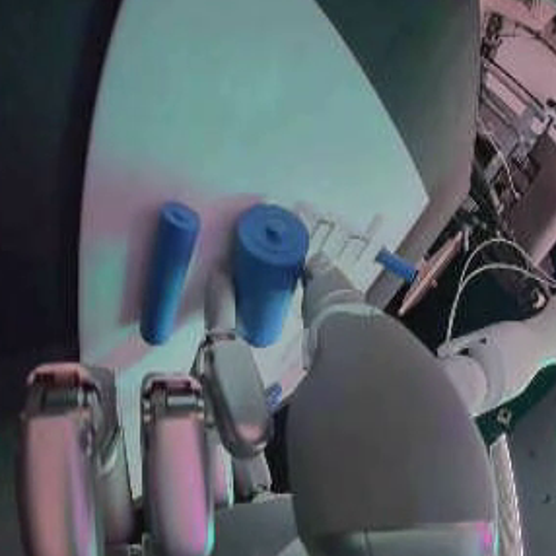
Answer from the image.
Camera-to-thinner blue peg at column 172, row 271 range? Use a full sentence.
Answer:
In camera coordinates, the thinner blue peg at column 172, row 271 has a depth of 8.9 cm.
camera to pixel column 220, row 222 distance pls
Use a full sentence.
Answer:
Seen from the camera, pixel column 220, row 222 lies at a depth of 11.5 cm.
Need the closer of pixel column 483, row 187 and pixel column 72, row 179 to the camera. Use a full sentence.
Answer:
Between pixel column 483, row 187 and pixel column 72, row 179, the lens is nearest to pixel column 72, row 179.
